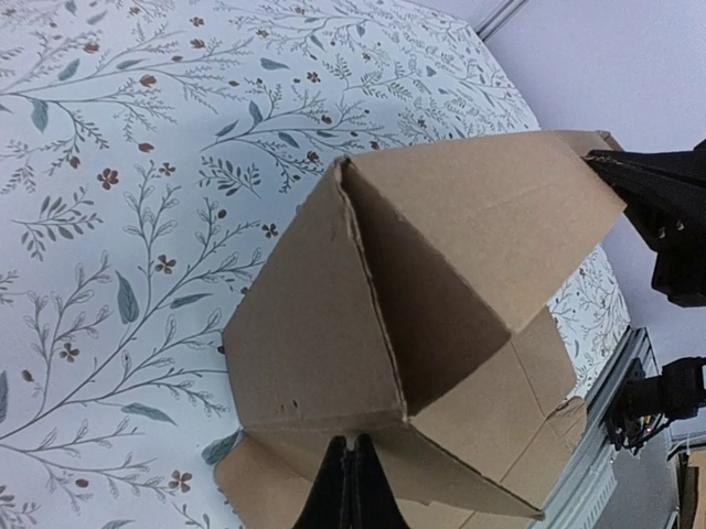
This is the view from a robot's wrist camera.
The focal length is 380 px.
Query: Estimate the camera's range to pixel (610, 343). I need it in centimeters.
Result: 49.5 cm or so.
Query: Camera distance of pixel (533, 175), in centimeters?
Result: Estimated at 12.6 cm.
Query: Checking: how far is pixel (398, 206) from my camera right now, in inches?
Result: 3.3 in from the camera.
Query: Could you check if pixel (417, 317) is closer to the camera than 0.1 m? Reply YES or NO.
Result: YES
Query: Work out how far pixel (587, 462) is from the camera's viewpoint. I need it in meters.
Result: It's about 0.371 m away.
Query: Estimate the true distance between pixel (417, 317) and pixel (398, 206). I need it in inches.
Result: My estimate is 1.0 in.
